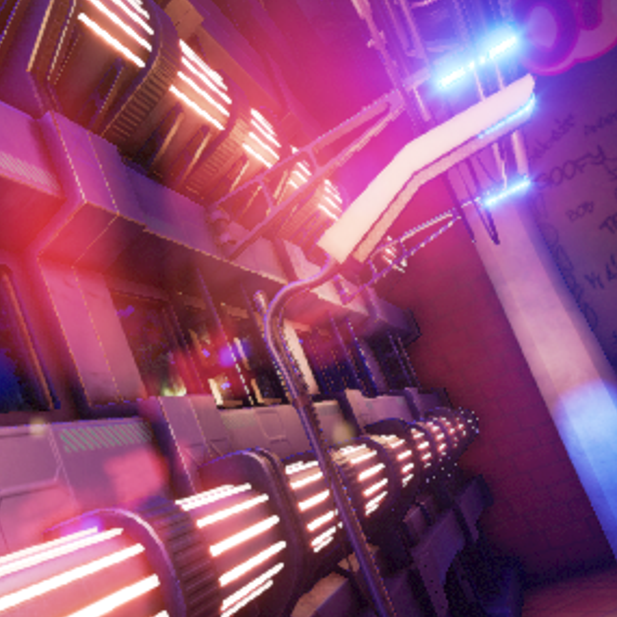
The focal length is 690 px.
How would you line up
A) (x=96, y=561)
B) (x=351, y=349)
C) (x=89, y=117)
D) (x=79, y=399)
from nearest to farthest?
(x=96, y=561)
(x=79, y=399)
(x=89, y=117)
(x=351, y=349)

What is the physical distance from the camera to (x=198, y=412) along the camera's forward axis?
504 centimetres

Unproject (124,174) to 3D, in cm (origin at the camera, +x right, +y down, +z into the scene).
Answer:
(-154, -108, 580)

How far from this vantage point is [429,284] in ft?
64.7

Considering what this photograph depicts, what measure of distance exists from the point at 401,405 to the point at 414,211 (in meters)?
8.01

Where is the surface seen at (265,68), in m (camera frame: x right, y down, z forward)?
(-1.08, -4.87, 15.68)

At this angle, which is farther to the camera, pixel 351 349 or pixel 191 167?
pixel 351 349

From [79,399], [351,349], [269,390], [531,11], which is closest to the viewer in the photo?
[79,399]

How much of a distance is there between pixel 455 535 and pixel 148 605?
1087 centimetres

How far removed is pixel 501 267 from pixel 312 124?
6.24 meters

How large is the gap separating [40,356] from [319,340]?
7.48m

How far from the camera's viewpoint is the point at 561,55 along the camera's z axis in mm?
17469

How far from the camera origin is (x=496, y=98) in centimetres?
423

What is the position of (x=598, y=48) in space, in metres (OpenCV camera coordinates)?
(5.77, -5.18, 17.27)

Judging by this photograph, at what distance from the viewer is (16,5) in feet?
17.1

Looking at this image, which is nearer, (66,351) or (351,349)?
(66,351)

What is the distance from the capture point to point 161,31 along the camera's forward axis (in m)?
6.87

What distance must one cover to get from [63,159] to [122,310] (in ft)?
6.08

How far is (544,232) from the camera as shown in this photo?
674 inches

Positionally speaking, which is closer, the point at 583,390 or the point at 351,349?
the point at 583,390

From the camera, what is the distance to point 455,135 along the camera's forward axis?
4269mm

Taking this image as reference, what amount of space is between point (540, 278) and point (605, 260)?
2.42 m

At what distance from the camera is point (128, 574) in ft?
9.00
